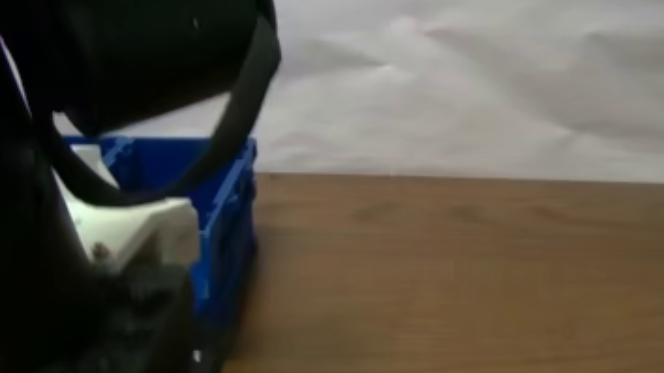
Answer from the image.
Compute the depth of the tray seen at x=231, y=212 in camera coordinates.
40.0 centimetres

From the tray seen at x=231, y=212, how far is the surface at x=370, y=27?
23.5 centimetres

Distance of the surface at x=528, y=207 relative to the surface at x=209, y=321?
33.2 centimetres

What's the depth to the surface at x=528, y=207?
55.9 centimetres

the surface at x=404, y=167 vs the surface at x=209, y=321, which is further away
the surface at x=404, y=167

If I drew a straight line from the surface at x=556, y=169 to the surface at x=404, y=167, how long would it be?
15.0 centimetres

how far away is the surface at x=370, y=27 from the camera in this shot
54.8 centimetres

